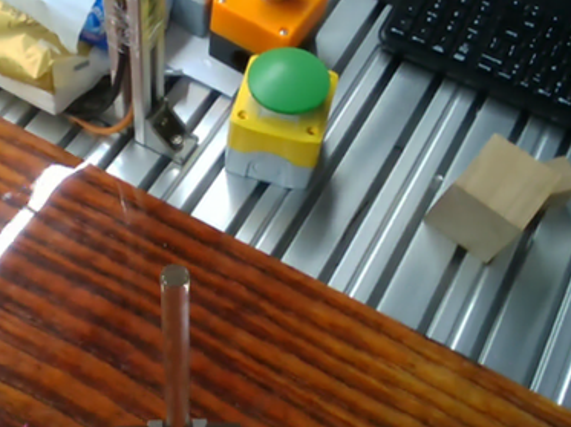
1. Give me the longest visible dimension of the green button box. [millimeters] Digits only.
103
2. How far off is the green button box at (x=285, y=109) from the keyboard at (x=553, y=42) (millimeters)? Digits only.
298
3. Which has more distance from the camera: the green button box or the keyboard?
keyboard
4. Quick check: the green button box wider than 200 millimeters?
no
